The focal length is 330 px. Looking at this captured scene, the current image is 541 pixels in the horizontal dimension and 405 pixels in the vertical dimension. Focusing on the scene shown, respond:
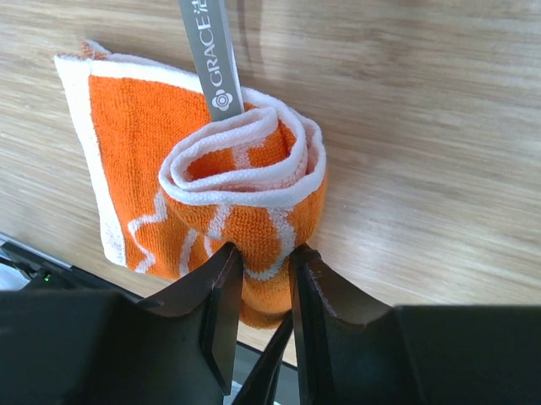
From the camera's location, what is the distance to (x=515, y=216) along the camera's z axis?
11.9 centimetres

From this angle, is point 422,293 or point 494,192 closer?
point 494,192

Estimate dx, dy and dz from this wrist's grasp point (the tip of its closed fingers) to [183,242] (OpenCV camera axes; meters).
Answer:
(-0.047, 0.005, 0.037)

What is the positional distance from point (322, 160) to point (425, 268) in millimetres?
81

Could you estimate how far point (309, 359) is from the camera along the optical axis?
7.8 centimetres

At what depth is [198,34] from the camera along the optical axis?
0.105 metres

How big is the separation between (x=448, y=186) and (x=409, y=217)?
0.073ft

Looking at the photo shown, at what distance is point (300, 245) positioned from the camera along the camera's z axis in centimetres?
12.6

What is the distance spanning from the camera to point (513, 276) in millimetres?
136

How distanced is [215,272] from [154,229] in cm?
9.9

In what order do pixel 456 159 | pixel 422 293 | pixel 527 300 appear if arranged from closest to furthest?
pixel 456 159 → pixel 527 300 → pixel 422 293

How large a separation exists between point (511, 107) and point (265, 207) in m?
0.081

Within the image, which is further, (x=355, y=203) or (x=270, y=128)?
(x=355, y=203)

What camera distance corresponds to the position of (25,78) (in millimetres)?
189

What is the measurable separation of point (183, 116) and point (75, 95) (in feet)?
0.178

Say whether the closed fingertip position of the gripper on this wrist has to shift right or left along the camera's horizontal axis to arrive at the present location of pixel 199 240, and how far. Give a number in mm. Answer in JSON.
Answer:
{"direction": "left", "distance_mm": 37}

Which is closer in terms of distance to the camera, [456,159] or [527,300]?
[456,159]

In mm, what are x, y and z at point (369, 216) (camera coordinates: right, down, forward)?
(44, 6, 148)

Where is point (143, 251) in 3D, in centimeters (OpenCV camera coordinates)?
(-7.6, 2.9, 19.5)

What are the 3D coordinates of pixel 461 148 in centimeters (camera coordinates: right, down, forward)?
(6.4, -1.8, 11.2)

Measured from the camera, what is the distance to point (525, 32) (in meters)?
0.085

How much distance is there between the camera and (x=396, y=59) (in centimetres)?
10.2

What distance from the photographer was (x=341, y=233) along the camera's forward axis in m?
0.163

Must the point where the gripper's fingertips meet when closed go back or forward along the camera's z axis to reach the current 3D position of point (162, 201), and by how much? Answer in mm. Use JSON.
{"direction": "forward", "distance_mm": 19}

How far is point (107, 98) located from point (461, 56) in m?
0.134

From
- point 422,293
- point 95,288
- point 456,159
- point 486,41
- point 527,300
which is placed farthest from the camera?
point 95,288

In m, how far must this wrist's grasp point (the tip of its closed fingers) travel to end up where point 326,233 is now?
0.035
